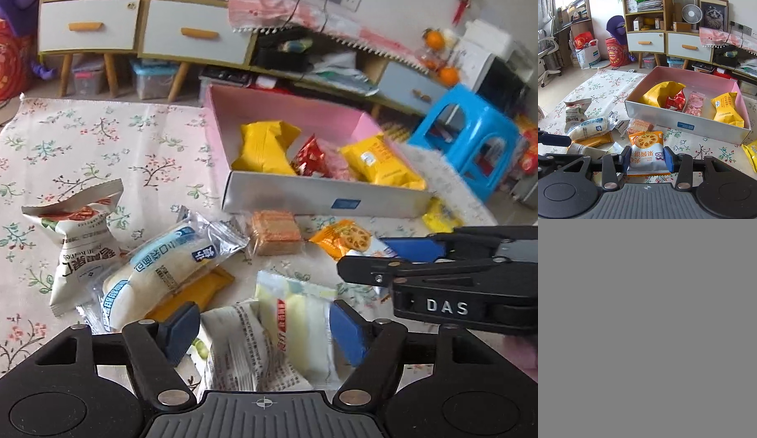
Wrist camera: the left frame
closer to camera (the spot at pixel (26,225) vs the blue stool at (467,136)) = The spot at pixel (26,225).
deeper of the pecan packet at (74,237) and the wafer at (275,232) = The wafer.
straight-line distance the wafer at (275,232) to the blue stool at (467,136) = 1071 millimeters.
